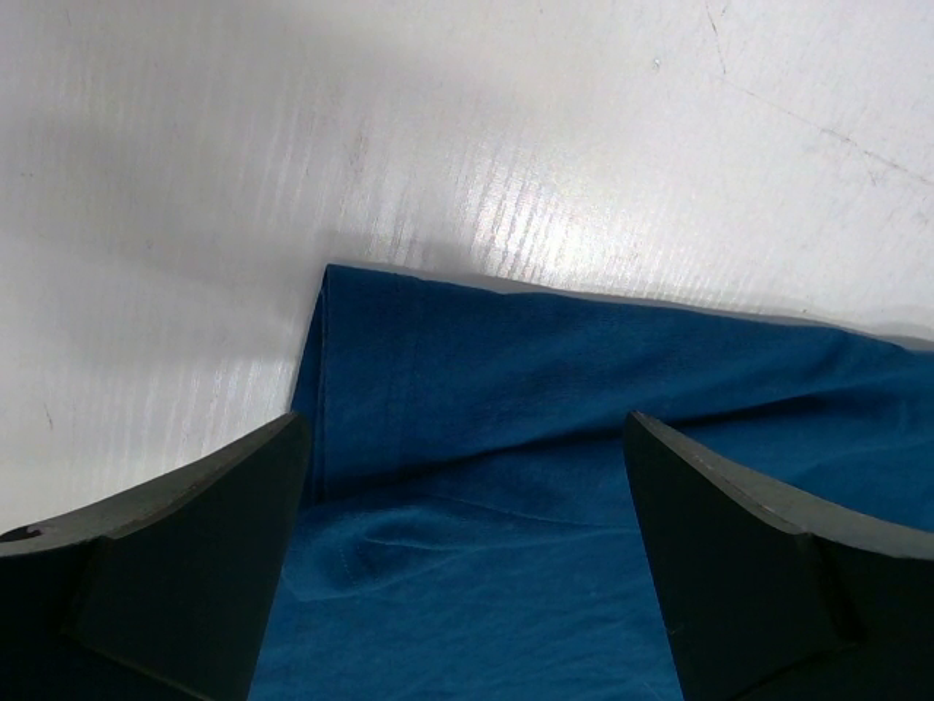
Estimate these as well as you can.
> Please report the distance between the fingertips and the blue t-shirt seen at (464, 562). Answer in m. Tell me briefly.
0.087 meters.
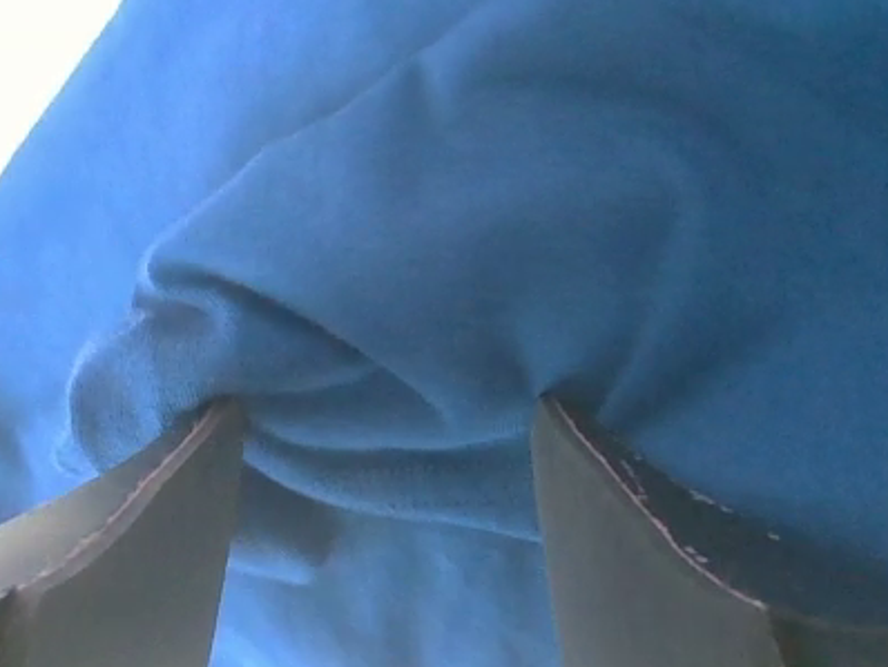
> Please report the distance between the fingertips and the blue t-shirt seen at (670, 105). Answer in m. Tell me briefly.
0.067 meters.
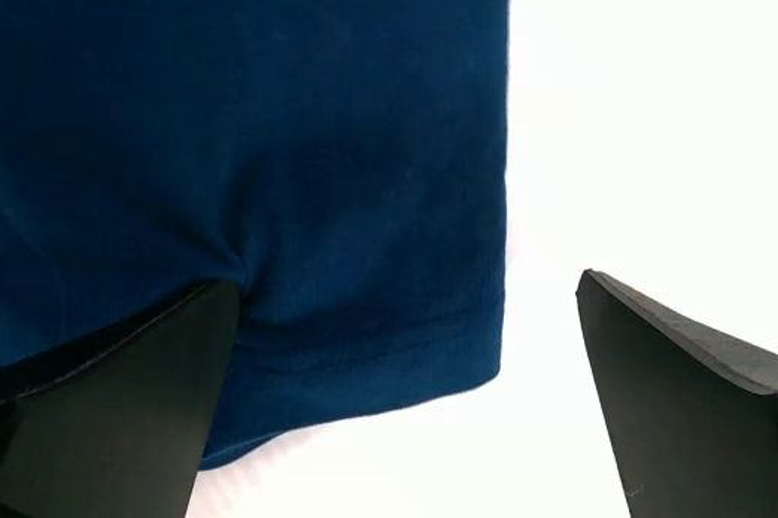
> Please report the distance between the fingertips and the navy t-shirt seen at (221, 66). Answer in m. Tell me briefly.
0.066 meters.
